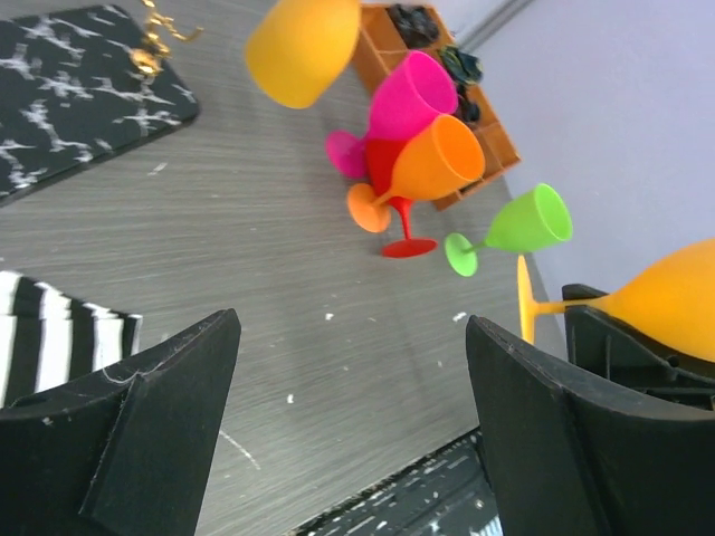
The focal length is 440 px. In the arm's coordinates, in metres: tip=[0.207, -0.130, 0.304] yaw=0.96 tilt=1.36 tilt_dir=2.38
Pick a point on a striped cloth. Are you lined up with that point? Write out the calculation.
Striped cloth: pixel (58, 337)
Where the gripper would land, going straight down: (147, 407)
Offset right in the picture ~ -0.077 m
Offset up in the picture ~ 0.044 m
Picture right, in the arm's axes = (cos(yaw), sin(yaw)) = (cos(0.96), sin(0.96)) = (0.574, 0.819)
Picture up, in the arm's axes = (-sin(yaw), cos(yaw)) = (-0.819, 0.574)
Move = offset right * picture right + offset up * picture up = -0.077 * (0.574, 0.819) + 0.044 * (-0.819, 0.574) = (-0.080, -0.038) m
Goal = tip + move = (0.207, -0.130) + (-0.080, -0.038) = (0.127, -0.168) m
Distance to move = sqrt((-0.080)**2 + (-0.038)**2) = 0.089 m
Lined up (within 0.02 m)? 0.089 >= 0.02, so no
